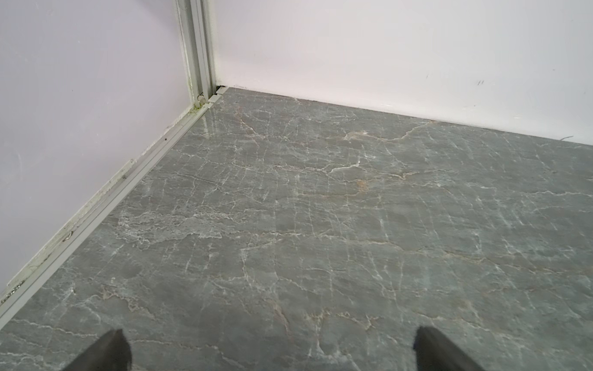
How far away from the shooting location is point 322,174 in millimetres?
320

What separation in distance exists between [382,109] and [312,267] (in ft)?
0.90

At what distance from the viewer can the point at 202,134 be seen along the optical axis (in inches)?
14.17

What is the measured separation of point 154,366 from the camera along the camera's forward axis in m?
0.18

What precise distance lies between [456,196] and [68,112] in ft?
1.33

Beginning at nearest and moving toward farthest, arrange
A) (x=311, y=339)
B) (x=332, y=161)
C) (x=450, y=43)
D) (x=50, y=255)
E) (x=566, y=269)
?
1. (x=311, y=339)
2. (x=50, y=255)
3. (x=566, y=269)
4. (x=332, y=161)
5. (x=450, y=43)

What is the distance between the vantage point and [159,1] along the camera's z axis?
1.246 feet

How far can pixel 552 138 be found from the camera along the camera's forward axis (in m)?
0.40

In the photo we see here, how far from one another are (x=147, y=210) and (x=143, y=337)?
115mm

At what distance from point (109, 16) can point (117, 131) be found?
123 mm

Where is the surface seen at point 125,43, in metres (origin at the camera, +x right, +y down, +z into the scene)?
(-0.213, -0.165, 0.338)

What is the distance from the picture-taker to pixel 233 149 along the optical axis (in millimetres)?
342

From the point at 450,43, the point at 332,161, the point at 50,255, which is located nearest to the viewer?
the point at 50,255

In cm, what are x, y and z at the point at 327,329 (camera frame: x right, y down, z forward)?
(2.0, 9.2, 20.4)

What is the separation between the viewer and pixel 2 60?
0.22m

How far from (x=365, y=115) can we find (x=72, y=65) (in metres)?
0.36

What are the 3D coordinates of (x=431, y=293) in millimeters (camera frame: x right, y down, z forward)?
(99, 75, 231)

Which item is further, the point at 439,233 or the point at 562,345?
the point at 439,233

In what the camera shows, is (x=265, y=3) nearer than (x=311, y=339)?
No

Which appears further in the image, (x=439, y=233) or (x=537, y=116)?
(x=537, y=116)

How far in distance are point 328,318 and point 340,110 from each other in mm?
288

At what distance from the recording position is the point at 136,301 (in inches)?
8.00

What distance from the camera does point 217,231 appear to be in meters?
0.26
